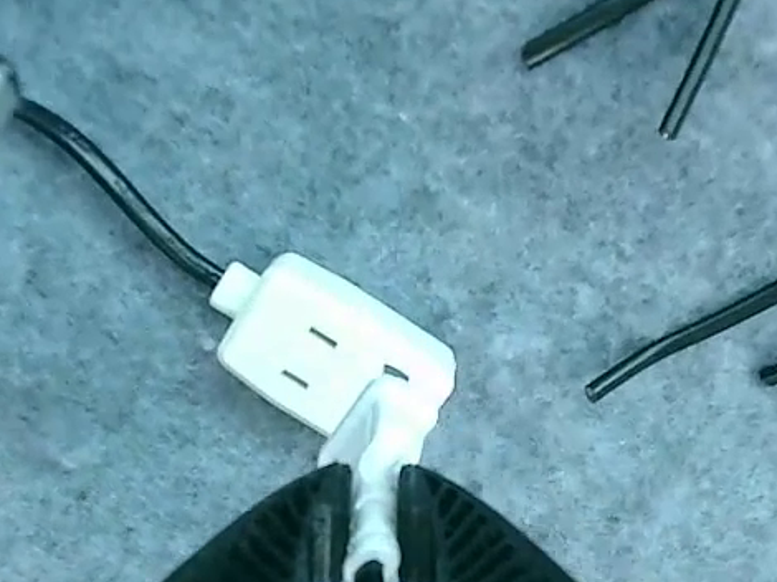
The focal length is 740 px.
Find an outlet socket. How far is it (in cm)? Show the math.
Position in the image: (316, 353)
Endpoints: (286, 413), (364, 293)
Apparent span = sqrt((364 - 286)^2 + (413 - 293)^2) = 143 px
Actual span ≈ 3.3 cm
Distance from the camera = focal length * actual span / apparent span = 740 * 3.3 / 143 = 17.1 cm
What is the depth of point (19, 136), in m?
0.165
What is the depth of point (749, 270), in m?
0.177
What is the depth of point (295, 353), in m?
0.166
